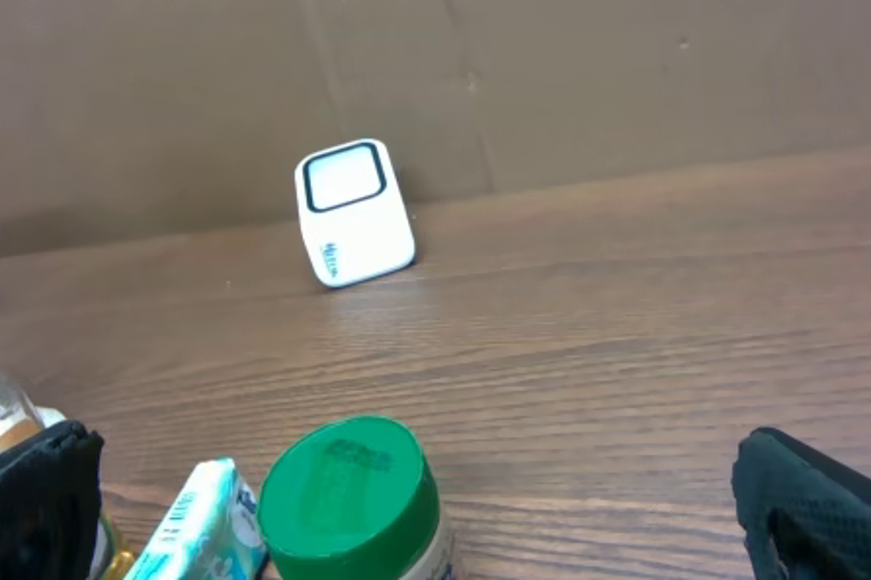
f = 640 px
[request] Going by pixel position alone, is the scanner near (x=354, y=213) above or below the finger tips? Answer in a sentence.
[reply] The scanner near (x=354, y=213) appears above the finger tips in the picture.
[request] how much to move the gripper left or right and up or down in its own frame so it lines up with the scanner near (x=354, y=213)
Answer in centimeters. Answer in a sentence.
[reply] In the gripper frame, pointing the fingers straight at the scanner near (x=354, y=213) calls for a shift of 7.0 centimeters left and 14.2 centimeters down.
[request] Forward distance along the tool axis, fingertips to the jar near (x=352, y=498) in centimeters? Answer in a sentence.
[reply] For the fingertips to be even with the jar near (x=352, y=498), the arm must advance 9.4 centimeters.
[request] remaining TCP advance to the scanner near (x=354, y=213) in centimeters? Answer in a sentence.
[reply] The along-axis distance from the fingertips to the scanner near (x=354, y=213) works out to 42.1 centimeters.
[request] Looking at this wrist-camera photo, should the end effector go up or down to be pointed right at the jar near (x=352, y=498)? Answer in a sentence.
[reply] To point straight at the jar near (x=352, y=498), the robot's hand shifts in its camera picture down.
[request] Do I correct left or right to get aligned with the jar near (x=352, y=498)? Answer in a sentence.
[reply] With respect to the fingers, the jar near (x=352, y=498) is located on the left.
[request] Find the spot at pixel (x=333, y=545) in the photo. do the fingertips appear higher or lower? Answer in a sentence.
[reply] The fingertips are higher in the photo.
